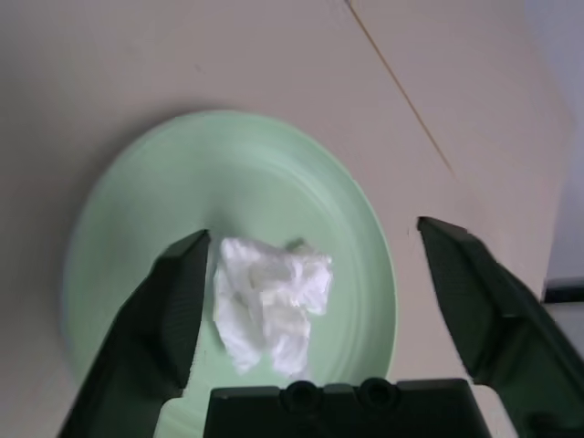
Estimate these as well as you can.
whats closer to the camera the point at (66,381) or the point at (497,119)
Tell me briefly.
Answer:
Looks like the point at (66,381).
whats closer to the camera the point at (85,60) or the point at (307,74)
Tell me briefly.
Answer:
Looks like the point at (85,60).
whats closer to the camera the point at (348,137) or the point at (358,319)
Tell me briefly.
Answer:
Looks like the point at (358,319).
Tell me the distance between the camera and the point at (229,103). [centimetres] Tell me briefly.
Answer:
Around 23.6 centimeters.
Measure how far the point at (497,119) and the point at (307,74) are from each other. [centimetres] Tell me briefly.
Answer:
That's roughly 39.0 centimeters.
distance the point at (348,137) and the point at (85,60)
[centimetres] Tell me briefly.
Answer:
19.7 centimeters or so.
